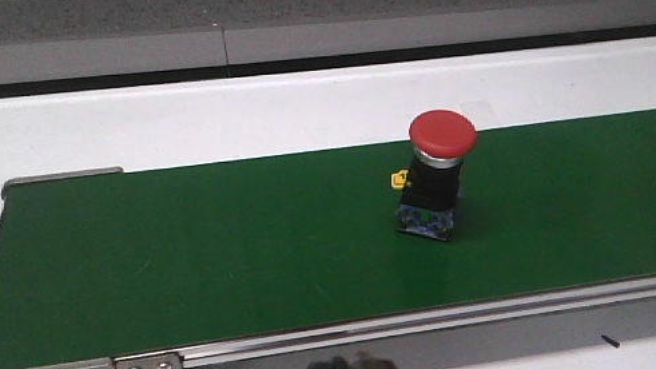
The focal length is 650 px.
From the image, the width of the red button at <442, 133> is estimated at 1.4 inches.
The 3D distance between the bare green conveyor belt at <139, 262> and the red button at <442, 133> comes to 7.7 inches.
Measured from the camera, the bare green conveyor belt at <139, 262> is 15.6 inches away.
